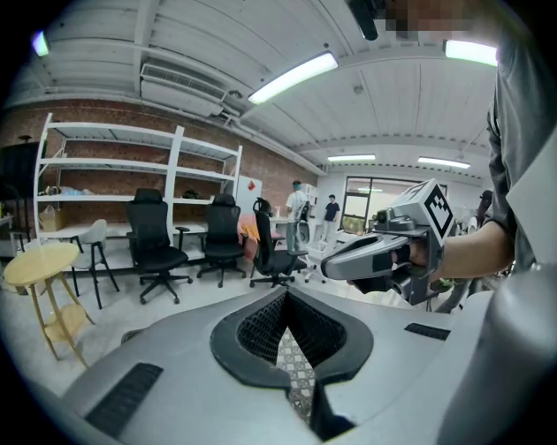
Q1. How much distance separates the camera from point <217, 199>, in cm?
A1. ~184.2cm

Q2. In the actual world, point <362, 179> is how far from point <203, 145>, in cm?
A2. ~480.1cm

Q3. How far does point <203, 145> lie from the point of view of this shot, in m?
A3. ~1.623m

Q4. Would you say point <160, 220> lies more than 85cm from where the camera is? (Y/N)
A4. Y

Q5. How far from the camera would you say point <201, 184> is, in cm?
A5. ~224.9cm

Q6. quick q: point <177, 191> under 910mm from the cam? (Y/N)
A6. N

